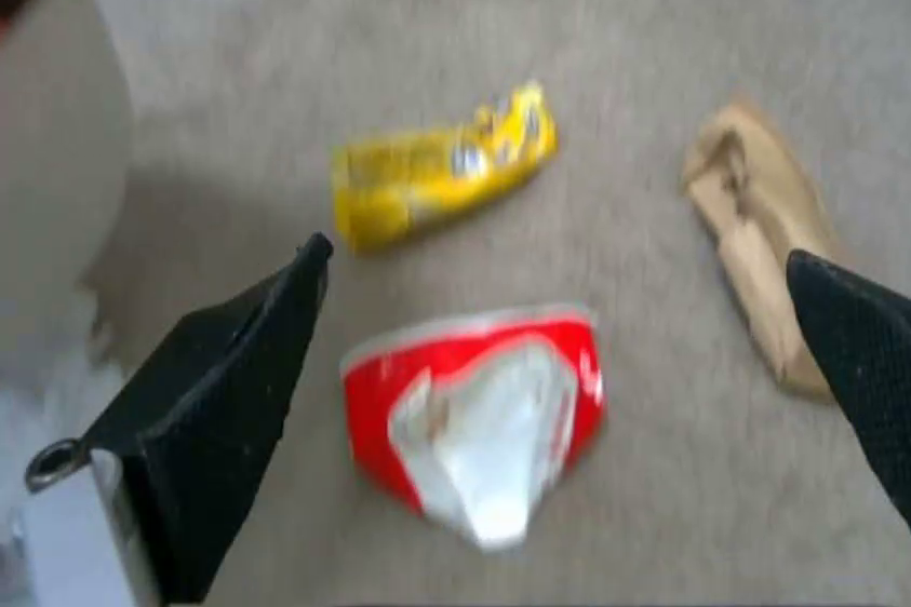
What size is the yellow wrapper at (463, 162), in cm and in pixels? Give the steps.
Physical size ≈ 17.5 cm
Endpoints: (334, 206), (556, 132)
Size in the image = sqrt((556 - 334)^2 + (206 - 132)^2) = 234 px
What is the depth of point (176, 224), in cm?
36.4
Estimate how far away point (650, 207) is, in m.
0.397
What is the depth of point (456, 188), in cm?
37.0
